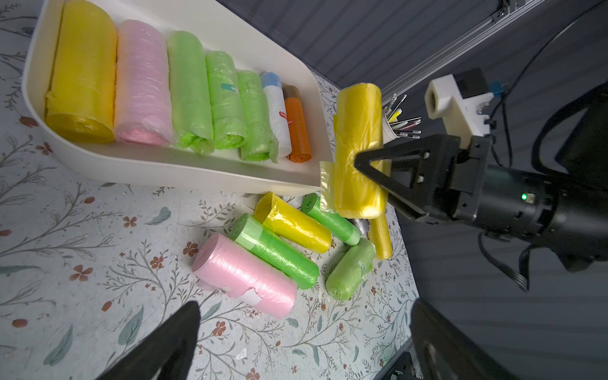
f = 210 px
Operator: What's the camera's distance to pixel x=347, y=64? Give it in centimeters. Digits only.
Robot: 66.6
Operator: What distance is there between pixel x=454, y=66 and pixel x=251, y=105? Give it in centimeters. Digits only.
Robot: 69.5
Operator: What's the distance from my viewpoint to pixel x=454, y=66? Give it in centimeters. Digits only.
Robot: 67.0
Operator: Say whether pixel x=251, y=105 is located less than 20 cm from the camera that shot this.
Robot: No.
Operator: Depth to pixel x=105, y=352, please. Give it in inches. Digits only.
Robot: 7.4
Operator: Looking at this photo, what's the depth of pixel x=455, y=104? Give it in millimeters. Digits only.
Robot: 200
